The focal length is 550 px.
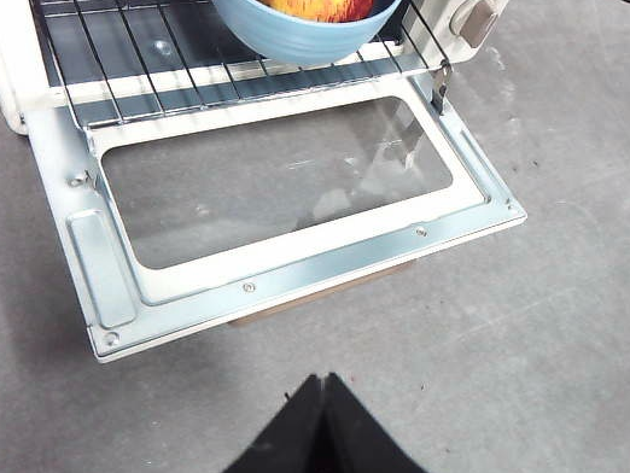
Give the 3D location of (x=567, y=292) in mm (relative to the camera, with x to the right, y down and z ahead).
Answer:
(194, 43, 417)

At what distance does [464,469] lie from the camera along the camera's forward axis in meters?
0.329

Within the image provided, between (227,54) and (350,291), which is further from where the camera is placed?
(227,54)

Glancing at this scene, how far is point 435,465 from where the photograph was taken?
0.327 m

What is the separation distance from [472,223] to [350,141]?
4.95 inches

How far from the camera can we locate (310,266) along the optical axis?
328 millimetres

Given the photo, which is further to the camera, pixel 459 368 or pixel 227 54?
pixel 227 54

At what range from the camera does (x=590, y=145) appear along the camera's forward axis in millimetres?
510

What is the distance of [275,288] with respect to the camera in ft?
1.032

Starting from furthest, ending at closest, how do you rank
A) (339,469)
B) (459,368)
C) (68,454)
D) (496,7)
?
(496,7)
(459,368)
(68,454)
(339,469)

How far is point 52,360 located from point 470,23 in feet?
1.228

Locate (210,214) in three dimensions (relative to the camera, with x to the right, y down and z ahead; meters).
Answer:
(-0.072, -0.015, 0.380)

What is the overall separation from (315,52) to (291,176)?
11.5cm

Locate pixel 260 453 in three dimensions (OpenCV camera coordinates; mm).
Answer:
(-9, 34, 86)

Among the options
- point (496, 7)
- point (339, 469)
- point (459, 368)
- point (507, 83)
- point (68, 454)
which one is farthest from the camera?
point (507, 83)

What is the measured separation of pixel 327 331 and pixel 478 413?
0.364 ft

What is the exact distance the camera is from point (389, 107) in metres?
0.476

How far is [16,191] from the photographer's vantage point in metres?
0.356

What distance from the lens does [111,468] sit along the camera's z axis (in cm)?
28.7

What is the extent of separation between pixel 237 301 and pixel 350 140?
0.635 ft

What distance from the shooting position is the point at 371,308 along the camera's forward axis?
1.218 ft

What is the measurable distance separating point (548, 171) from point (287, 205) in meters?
0.240

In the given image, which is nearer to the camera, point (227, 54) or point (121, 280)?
point (121, 280)
